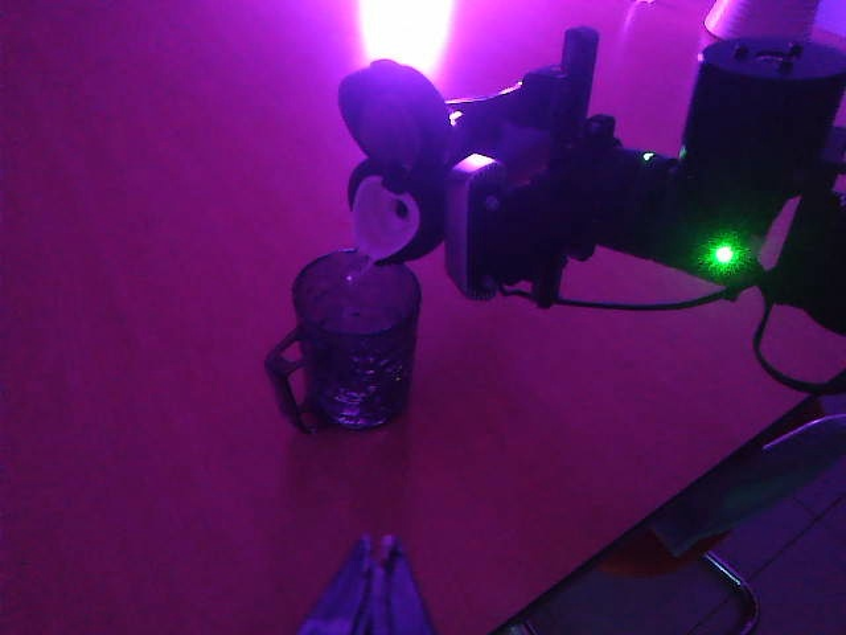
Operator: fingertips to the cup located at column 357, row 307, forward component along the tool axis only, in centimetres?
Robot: 30.0 centimetres
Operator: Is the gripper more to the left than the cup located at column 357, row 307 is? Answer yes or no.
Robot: No
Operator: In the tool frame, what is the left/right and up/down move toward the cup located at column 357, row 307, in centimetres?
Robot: Left 4.6 centimetres, down 11.3 centimetres
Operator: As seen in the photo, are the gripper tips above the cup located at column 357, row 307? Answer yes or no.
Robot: No
